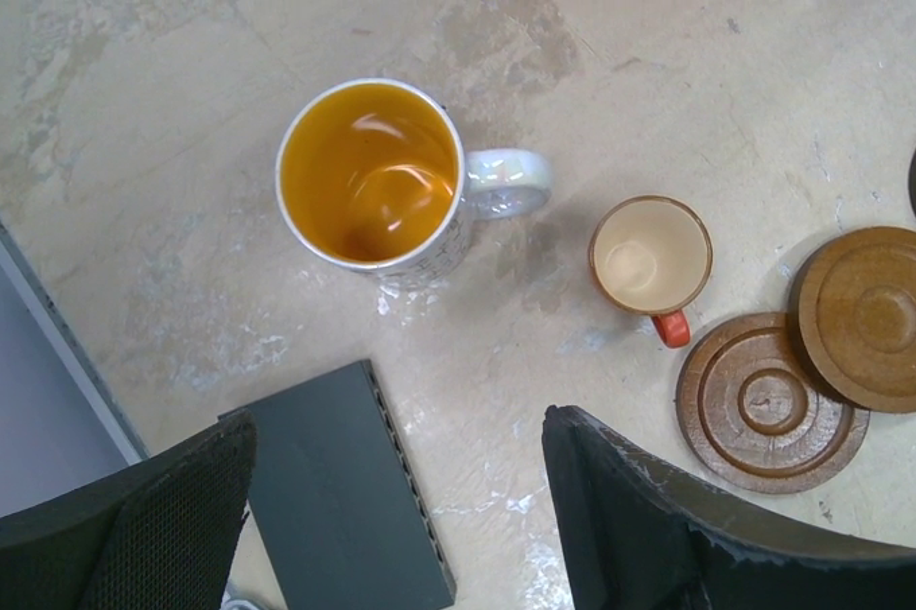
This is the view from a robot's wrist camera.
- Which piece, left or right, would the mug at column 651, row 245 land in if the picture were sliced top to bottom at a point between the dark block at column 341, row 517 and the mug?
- right
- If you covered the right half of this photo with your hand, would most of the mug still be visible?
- no
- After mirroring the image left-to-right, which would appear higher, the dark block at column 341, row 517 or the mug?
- the mug
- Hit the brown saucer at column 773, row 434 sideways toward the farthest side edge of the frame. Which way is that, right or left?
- left
